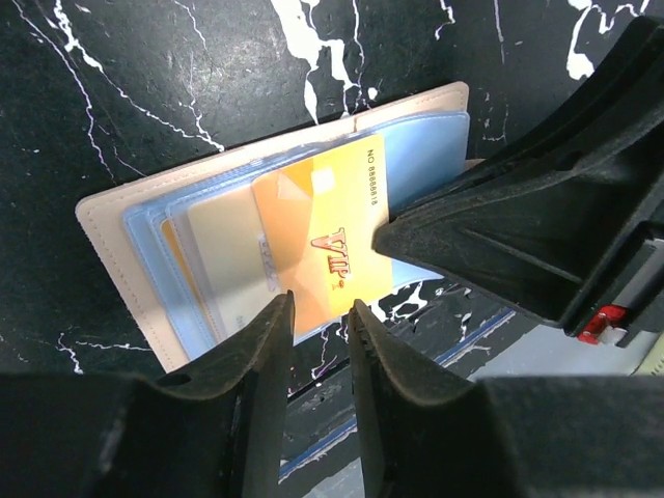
With the card holder at (109, 222) as the goal, is the required motion of the orange card at (316, 233) to the left or to the right in the image? -> left
Across the image, toward the paler card at (223, 265), which way does the card holder at (109, 222) need to go? Left or right? -> right
